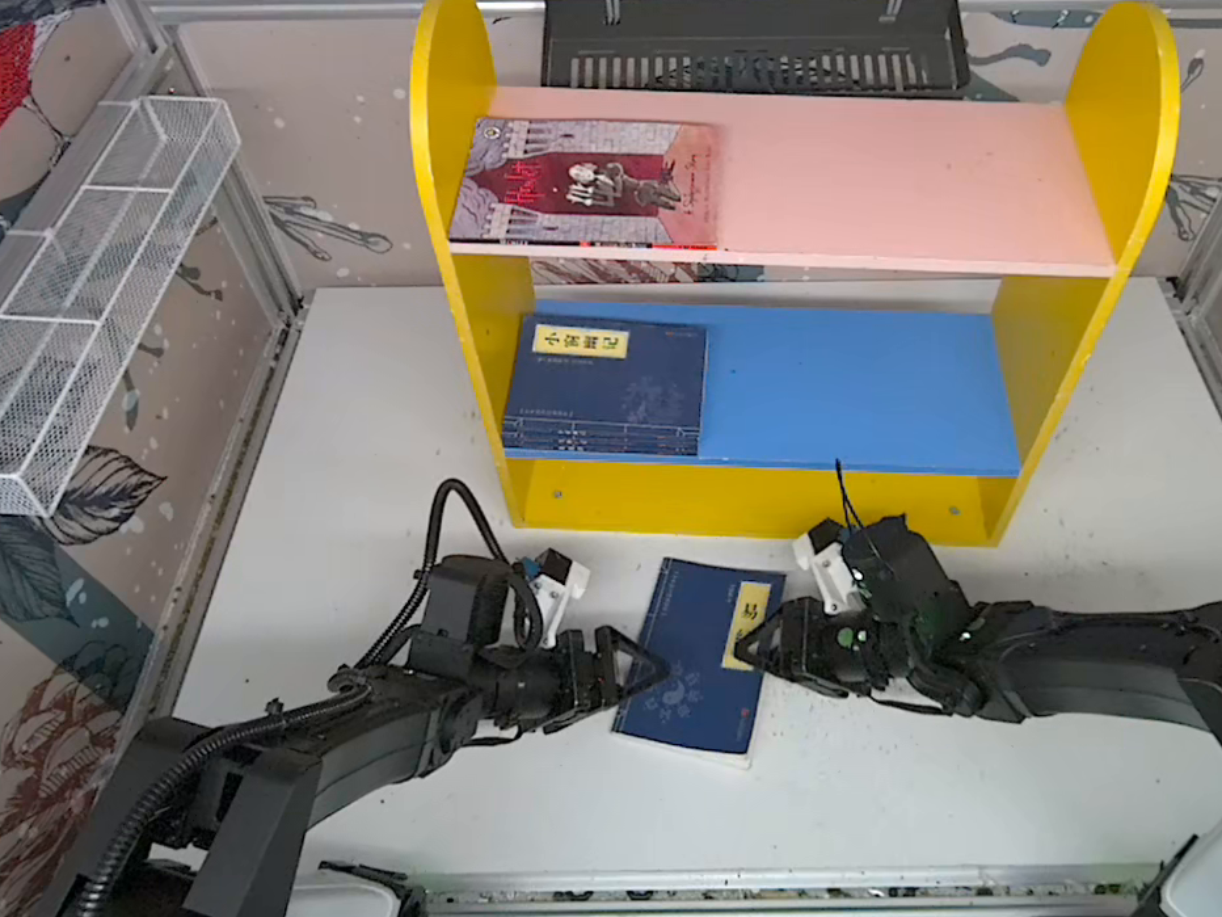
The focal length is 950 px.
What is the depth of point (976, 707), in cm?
67.6
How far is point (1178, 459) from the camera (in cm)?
106.7
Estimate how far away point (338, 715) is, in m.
0.576
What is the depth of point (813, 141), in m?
0.776
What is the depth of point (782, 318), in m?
1.005
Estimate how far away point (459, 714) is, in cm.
67.4
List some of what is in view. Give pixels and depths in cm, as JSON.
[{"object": "red illustrated book", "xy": [529, 180], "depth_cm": 73.3}, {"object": "black mesh tray", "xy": [656, 45], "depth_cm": 96.5}, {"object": "white wire mesh basket", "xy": [22, 413], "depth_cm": 72.2}]
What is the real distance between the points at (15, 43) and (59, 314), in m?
0.237
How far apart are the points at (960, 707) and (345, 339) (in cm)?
88.0
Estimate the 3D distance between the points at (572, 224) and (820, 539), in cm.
37.0
